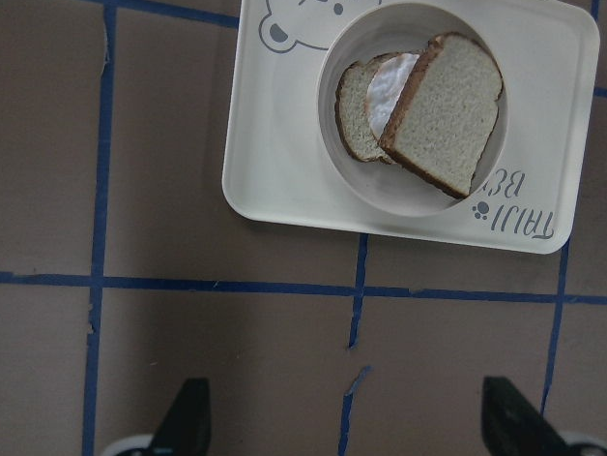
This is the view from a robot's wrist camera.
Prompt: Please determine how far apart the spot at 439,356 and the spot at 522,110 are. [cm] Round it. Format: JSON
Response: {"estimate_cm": 27}

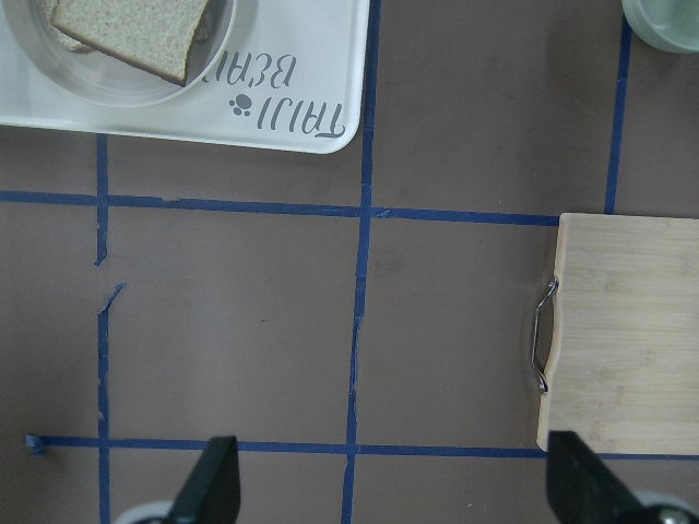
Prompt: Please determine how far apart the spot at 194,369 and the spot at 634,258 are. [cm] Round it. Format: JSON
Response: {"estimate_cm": 43}

